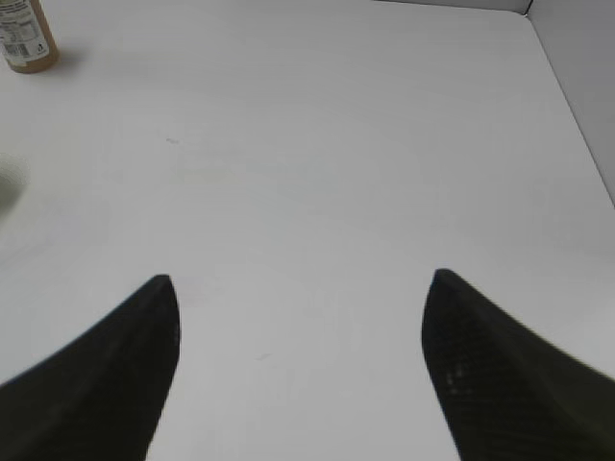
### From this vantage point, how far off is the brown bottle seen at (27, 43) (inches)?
18.0 in

